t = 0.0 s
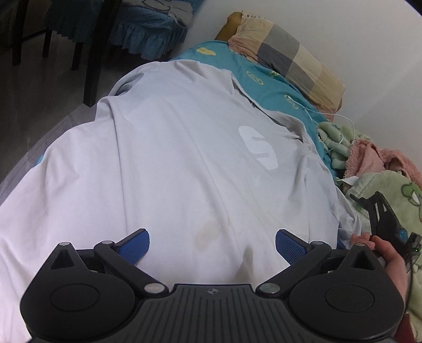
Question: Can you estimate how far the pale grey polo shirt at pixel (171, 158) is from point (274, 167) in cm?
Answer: 18.3

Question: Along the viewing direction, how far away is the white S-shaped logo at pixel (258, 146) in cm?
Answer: 32.2

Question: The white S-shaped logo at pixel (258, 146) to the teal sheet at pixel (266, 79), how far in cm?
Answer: 52.2

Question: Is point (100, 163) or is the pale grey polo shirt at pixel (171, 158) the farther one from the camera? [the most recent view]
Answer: pale grey polo shirt at pixel (171, 158)

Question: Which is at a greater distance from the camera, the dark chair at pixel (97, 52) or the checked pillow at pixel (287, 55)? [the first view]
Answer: checked pillow

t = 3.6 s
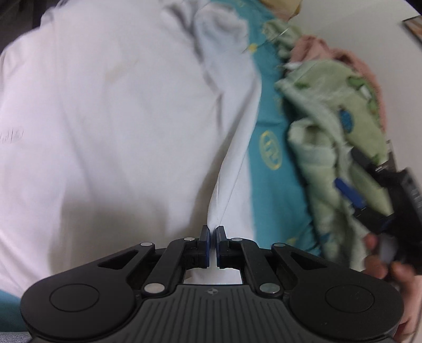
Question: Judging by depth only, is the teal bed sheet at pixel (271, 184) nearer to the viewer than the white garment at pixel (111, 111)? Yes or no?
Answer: No.

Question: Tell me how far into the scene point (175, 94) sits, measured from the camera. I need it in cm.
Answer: 22.8

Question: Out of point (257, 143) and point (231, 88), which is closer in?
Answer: point (231, 88)

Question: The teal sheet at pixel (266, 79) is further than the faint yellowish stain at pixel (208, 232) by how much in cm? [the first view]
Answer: 49.3

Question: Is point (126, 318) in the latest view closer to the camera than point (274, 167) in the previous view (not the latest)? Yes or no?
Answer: Yes.

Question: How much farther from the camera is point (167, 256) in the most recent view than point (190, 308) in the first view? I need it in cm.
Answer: 3.4

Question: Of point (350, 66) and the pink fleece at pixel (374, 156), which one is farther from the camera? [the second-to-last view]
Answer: point (350, 66)

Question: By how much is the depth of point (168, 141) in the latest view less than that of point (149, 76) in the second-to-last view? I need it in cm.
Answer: 7.6

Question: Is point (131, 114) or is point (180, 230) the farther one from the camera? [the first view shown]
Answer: point (131, 114)

